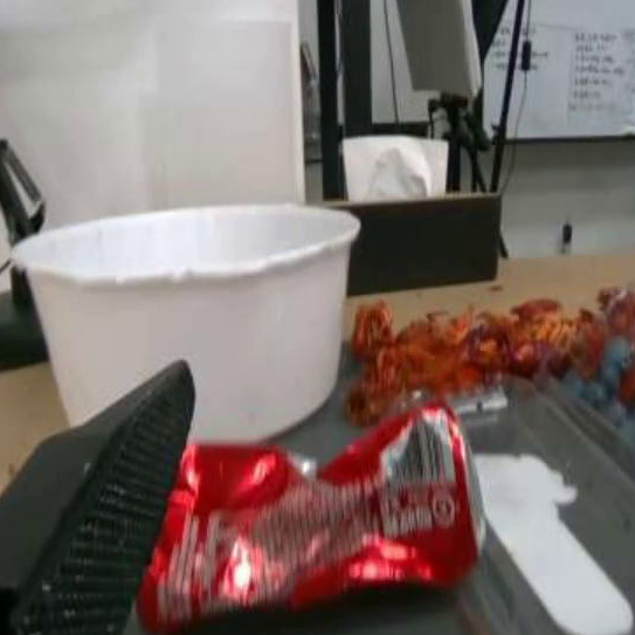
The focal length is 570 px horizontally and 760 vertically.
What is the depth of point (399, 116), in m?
2.549
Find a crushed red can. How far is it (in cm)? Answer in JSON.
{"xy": [310, 520], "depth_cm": 21.9}
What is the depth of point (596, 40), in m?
2.575
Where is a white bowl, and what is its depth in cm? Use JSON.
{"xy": [191, 305], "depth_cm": 30.9}
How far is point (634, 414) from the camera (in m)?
0.333
